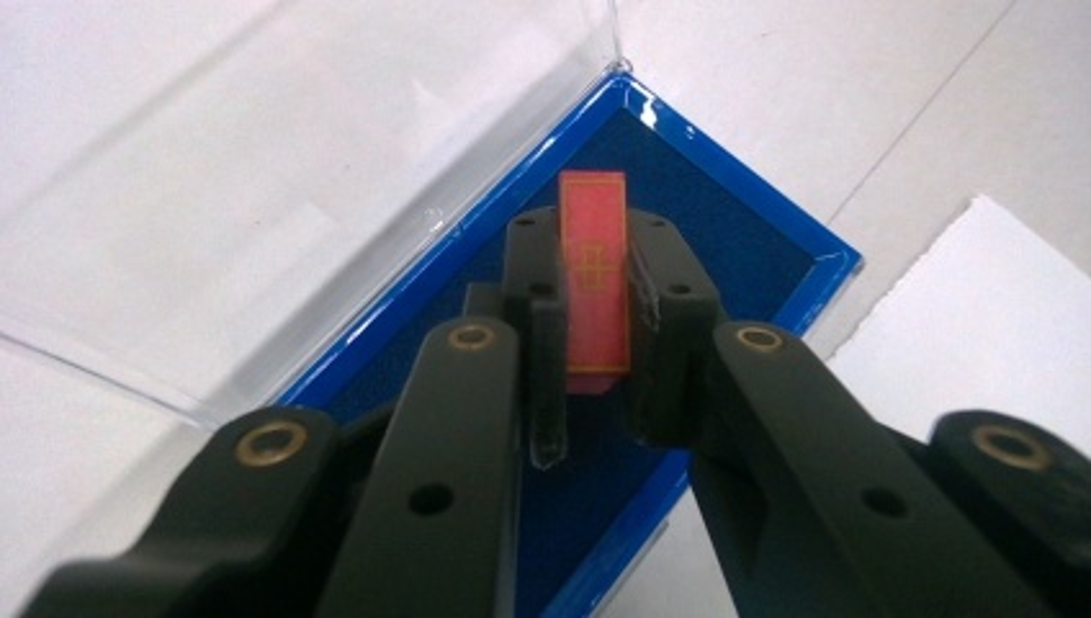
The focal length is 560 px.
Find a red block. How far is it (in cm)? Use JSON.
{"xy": [593, 189], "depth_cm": 10.5}
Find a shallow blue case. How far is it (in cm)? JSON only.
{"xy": [778, 263], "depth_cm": 14.3}
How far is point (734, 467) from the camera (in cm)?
7.9
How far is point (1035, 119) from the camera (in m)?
0.18
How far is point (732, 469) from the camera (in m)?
0.08
